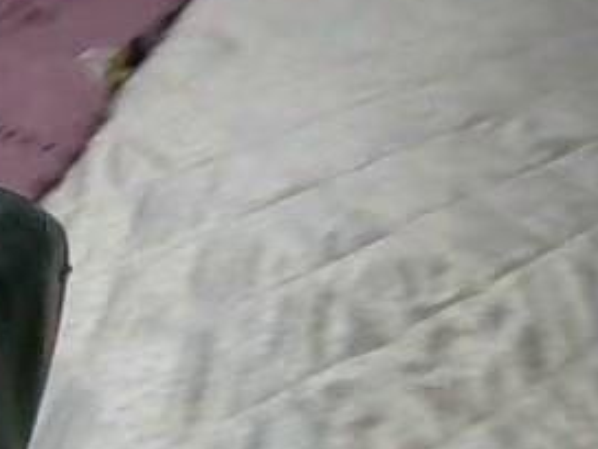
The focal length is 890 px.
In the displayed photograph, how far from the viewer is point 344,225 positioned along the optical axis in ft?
2.521

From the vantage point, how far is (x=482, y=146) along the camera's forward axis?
87.7 cm

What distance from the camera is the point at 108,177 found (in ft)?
2.702

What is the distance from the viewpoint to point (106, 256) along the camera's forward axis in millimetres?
730

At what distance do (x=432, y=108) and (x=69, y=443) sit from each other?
0.530 metres

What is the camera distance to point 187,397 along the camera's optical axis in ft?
1.990

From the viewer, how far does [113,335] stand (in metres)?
0.655

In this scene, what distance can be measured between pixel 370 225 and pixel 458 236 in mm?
74

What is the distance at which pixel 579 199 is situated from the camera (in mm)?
806

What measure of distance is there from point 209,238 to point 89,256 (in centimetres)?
10.0

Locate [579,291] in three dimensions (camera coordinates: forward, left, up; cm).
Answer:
(70.4, -21.8, -5.2)

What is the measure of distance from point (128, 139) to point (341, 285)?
295 mm

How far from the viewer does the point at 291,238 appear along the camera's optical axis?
2.469ft

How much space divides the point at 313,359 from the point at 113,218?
0.779 feet

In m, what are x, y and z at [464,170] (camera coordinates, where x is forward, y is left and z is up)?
(0.843, -0.155, 0.051)

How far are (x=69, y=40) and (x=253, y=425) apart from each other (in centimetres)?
56.4

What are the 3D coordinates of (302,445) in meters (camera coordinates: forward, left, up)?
(0.575, -0.002, -0.141)

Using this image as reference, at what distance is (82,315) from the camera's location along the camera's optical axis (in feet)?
2.196
